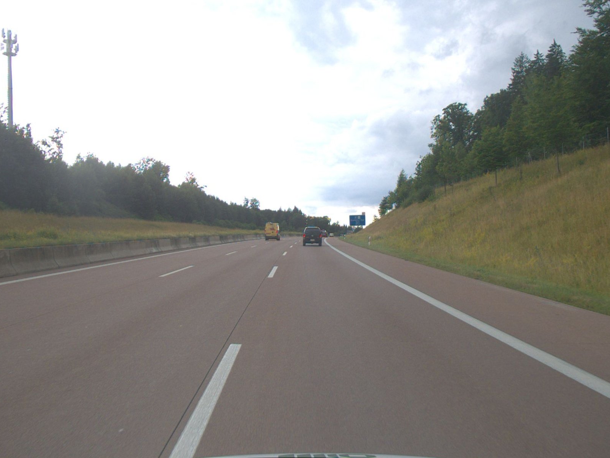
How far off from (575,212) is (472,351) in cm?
2293

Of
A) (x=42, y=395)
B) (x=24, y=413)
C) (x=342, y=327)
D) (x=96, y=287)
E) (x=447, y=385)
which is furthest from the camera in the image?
(x=96, y=287)

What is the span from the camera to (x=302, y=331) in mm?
9350

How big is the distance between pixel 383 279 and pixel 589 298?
674 cm

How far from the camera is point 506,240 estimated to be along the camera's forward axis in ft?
102

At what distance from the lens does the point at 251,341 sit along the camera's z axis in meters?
8.43

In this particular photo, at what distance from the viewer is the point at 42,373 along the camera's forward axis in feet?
21.2

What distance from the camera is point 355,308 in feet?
40.0

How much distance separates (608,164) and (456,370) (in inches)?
1205

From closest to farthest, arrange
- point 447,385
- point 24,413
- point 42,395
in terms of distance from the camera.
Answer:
point 24,413, point 42,395, point 447,385

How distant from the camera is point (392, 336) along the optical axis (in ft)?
29.5

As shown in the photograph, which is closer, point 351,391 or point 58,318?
point 351,391

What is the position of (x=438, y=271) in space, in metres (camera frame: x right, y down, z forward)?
(4.99, 1.52, 23.14)

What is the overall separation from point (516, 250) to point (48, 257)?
19626 millimetres

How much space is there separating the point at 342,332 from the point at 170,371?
3.29m

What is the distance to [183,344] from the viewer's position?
809 cm

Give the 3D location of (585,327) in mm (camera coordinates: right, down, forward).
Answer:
(4528, 1511, 10017)

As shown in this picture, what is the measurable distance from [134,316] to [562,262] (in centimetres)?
1663

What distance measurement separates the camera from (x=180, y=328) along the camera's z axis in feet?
31.2

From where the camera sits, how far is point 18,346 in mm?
7876

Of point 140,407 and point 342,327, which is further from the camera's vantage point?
point 342,327

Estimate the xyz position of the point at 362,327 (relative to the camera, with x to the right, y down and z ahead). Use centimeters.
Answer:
(91, 149, 984)

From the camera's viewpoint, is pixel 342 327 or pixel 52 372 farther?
pixel 342 327
